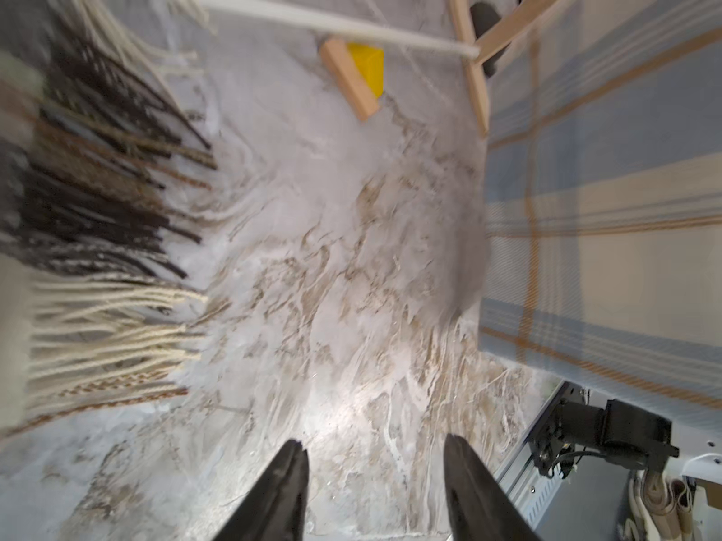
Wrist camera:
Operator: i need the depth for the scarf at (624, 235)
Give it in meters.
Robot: approximately 0.193m
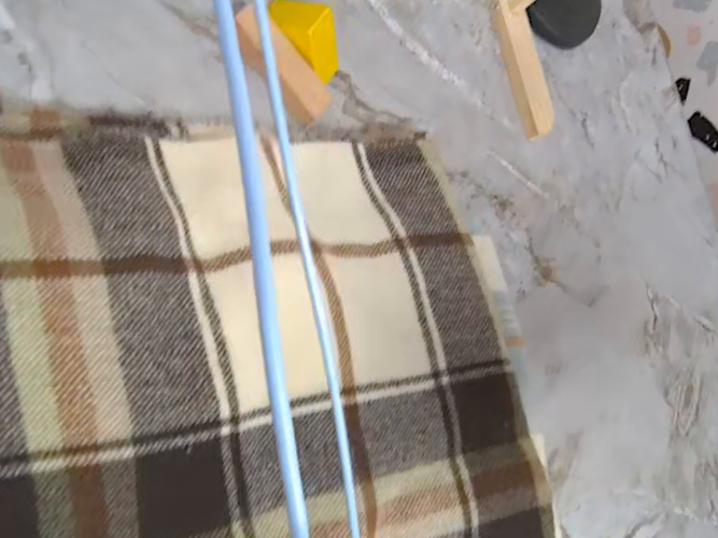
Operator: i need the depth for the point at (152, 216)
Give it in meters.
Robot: approximately 0.363m
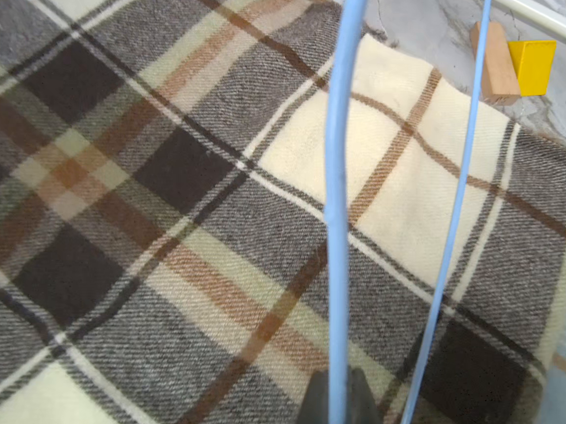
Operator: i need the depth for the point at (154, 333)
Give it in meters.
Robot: approximately 0.192m
